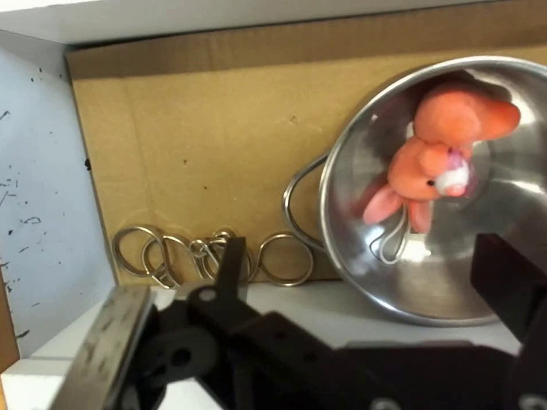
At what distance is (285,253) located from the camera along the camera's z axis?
251mm

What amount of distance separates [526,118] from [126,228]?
22.7 cm

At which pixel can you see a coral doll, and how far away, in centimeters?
(449, 133), 17.8 centimeters

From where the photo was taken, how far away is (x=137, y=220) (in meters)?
0.26

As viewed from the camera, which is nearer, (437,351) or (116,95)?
(437,351)

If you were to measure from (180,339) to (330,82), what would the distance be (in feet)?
0.53

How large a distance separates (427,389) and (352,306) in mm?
147

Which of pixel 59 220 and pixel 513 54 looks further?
pixel 59 220

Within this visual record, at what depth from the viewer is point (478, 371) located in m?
0.08

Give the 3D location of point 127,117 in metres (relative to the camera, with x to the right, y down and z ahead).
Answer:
(-0.083, -0.050, 0.243)

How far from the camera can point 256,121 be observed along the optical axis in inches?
9.14

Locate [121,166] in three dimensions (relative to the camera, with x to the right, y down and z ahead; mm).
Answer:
(-89, -23, 251)

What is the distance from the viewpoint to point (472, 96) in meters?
0.18

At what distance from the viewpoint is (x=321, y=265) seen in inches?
9.80

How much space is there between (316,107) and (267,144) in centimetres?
3.4

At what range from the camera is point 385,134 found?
20.9 cm

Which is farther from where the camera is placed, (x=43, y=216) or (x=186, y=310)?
(x=43, y=216)

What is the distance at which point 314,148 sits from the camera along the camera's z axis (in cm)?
23.1
